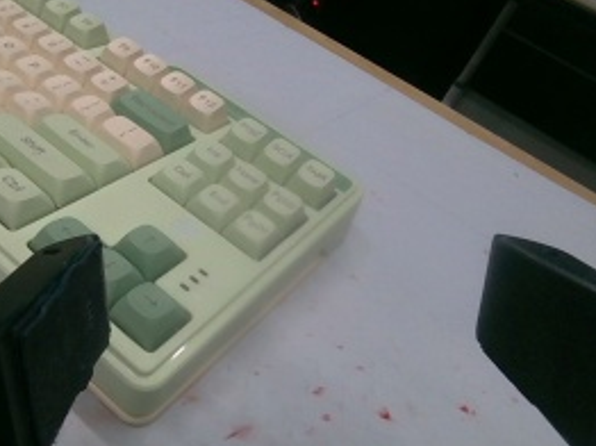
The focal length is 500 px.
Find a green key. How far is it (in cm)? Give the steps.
Position in the image: (149, 315)
Edges: (127, 293), (169, 335)
Span in pixels = √((169 - 127)² + (335 - 293)²) = 59 px
Physical span ≈ 1.8 cm
Depth = focal length × physical span / span in pixels = 500 × 1.8 / 59 = 15.3 cm
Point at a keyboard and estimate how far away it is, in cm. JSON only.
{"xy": [32, 130], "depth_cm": 19.5}
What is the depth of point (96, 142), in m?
0.202
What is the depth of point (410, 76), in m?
1.693
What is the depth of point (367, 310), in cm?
22.8
